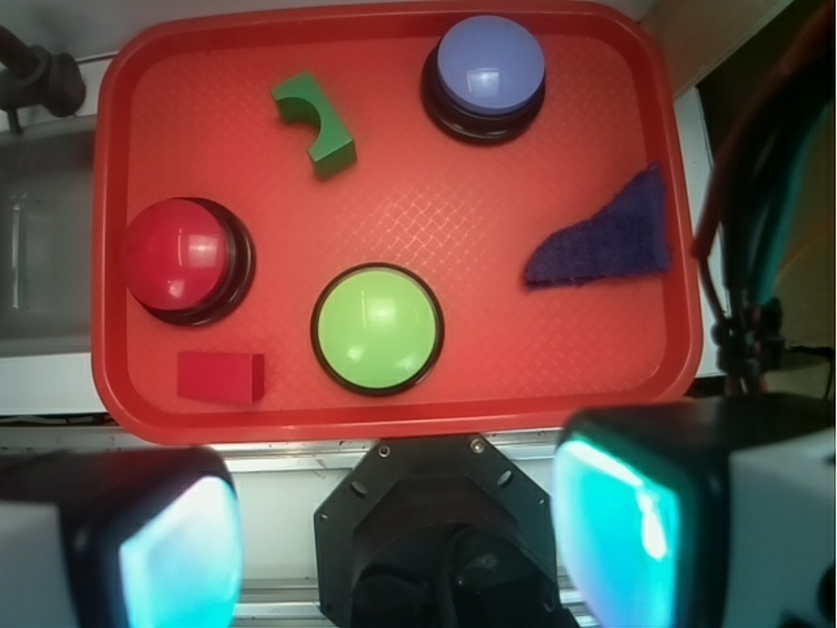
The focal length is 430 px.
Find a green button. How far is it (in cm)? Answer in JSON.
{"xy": [377, 326], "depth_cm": 26.3}
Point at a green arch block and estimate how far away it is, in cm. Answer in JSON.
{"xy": [318, 123], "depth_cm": 29.5}
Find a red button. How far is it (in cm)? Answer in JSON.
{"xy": [182, 257], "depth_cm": 26.4}
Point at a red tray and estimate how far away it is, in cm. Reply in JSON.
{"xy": [118, 393], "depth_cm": 28.6}
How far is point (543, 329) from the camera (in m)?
0.297
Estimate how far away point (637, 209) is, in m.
0.289
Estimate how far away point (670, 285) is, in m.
0.292
